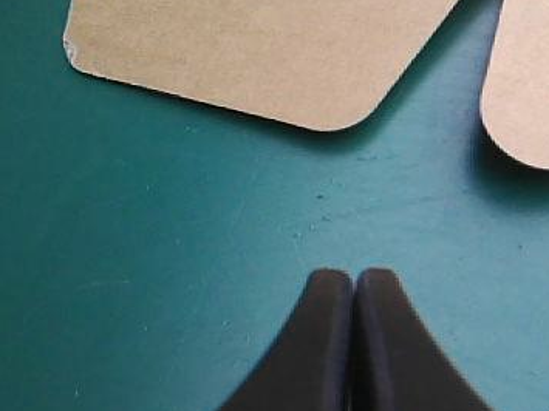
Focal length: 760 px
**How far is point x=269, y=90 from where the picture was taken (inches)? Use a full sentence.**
Point x=269, y=90 sits 10.9 inches from the camera.

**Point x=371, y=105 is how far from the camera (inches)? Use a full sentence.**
The distance between the lens and point x=371, y=105 is 10.5 inches.

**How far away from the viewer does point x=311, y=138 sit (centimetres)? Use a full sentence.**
In this image, the depth of point x=311, y=138 is roughly 26.9 centimetres.

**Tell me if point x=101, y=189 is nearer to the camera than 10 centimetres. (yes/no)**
no

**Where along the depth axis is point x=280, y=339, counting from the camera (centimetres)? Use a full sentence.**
The distance from the camera to point x=280, y=339 is 9.7 centimetres.

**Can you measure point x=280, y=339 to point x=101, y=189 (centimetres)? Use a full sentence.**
The segment joining point x=280, y=339 and point x=101, y=189 has a length of 18.5 centimetres.

